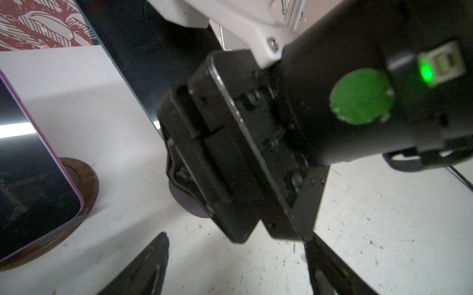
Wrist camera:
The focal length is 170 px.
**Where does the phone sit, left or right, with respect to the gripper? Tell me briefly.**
From what I can see, left.

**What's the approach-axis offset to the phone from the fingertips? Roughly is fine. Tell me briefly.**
Something like 2 centimetres.

